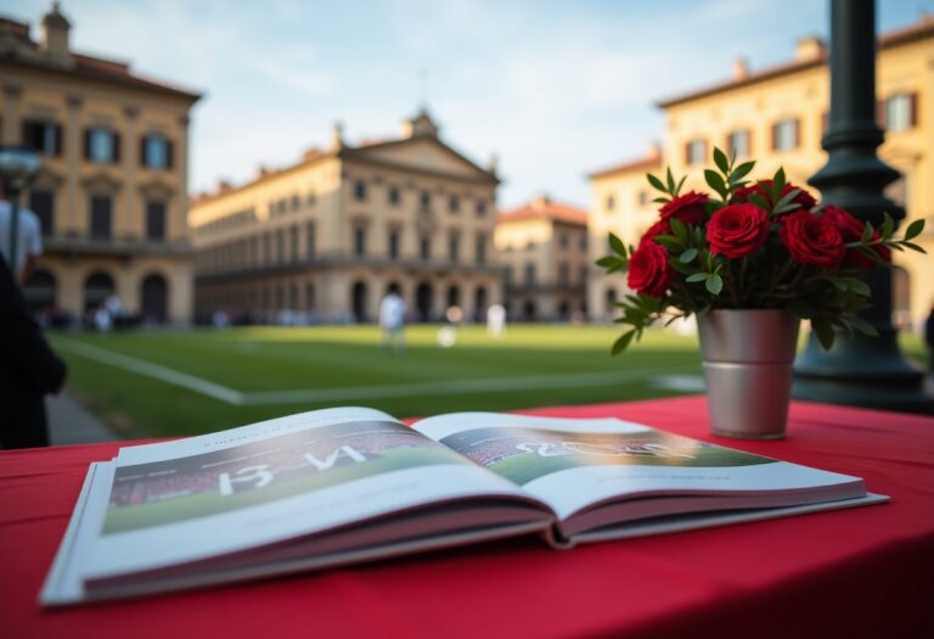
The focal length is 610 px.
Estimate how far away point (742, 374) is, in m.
1.52
